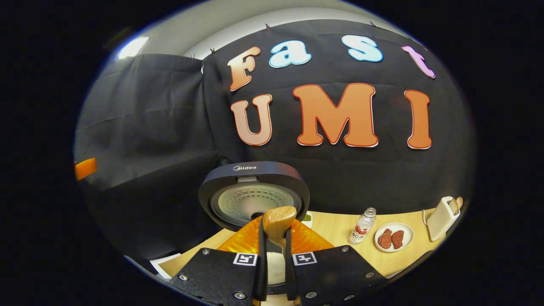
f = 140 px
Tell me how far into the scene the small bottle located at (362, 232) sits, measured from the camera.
298 millimeters.

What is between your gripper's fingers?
A tan, wooden-looking piece with a rounded end is between my fingers.

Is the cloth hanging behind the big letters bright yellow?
No, the cloth behind the letters is black.

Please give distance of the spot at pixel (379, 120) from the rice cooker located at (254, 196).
540 millimeters.

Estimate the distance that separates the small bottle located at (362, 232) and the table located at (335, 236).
149 millimeters.

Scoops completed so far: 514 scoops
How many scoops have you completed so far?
I have completed 514 scoops so far.

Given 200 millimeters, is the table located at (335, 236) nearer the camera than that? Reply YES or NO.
NO.

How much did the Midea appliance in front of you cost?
Can't tell from the photo.

